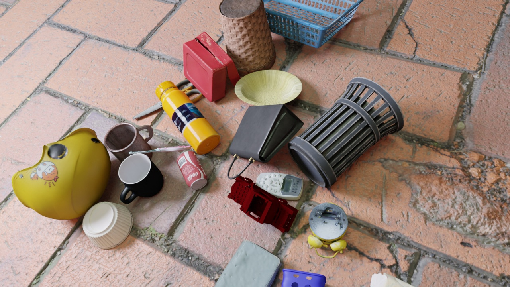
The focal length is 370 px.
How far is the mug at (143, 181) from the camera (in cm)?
92.1
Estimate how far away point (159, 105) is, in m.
1.096
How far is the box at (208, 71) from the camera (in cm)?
105.8
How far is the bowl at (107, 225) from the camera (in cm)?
89.7
